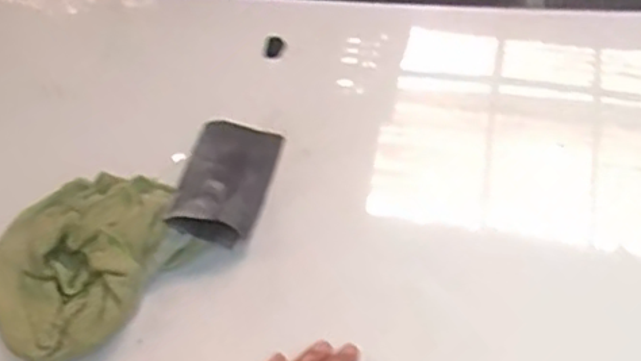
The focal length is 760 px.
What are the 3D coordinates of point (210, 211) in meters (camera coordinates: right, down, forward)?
(-0.085, 0.024, 0.585)

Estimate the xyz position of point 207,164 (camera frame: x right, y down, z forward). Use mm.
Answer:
(-91, -13, 615)

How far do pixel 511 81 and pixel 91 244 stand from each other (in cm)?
194.6

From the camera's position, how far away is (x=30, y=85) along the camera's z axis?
795 millimetres

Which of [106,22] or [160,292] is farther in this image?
[106,22]

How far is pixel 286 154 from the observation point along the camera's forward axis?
2.151 ft

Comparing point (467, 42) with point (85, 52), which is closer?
point (85, 52)

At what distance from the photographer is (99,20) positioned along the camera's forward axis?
2.649ft

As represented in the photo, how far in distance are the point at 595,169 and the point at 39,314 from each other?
1.940m

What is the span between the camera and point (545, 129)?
2.316 m

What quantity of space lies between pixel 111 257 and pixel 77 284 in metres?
0.034

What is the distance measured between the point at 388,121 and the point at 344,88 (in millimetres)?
198

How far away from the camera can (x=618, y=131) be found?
7.557 ft

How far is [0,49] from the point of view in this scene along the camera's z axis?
82.3cm

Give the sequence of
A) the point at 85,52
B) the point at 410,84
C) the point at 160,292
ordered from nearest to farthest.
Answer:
1. the point at 160,292
2. the point at 85,52
3. the point at 410,84

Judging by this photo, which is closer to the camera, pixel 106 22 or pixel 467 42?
pixel 106 22

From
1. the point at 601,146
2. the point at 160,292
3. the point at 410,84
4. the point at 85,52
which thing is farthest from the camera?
the point at 410,84

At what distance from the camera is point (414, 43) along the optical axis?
2572mm

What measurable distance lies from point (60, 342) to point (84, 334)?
0.059 feet

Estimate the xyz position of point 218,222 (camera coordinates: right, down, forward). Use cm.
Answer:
(-7.8, 3.2, 58.3)

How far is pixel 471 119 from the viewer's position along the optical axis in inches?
97.22

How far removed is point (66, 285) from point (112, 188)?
0.089m

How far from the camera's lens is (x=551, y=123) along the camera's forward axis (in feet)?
7.734
